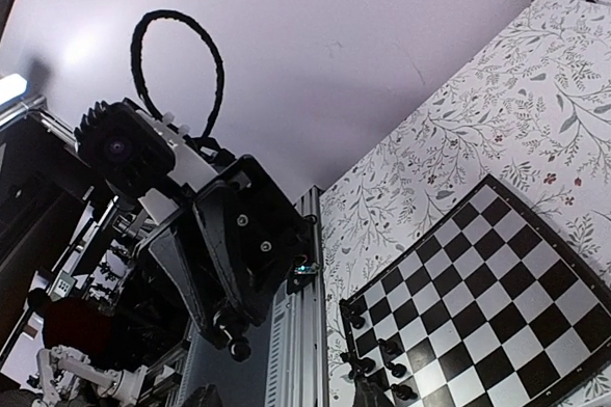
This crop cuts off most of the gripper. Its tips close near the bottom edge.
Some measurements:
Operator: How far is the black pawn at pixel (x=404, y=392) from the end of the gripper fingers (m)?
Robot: 0.288
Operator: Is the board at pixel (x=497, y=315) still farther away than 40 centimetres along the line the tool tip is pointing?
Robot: Nope
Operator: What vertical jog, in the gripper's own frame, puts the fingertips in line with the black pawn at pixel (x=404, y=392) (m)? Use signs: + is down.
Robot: 0.210
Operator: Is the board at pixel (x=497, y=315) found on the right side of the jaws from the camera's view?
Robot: Yep
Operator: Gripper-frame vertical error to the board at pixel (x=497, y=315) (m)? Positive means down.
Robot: 0.120
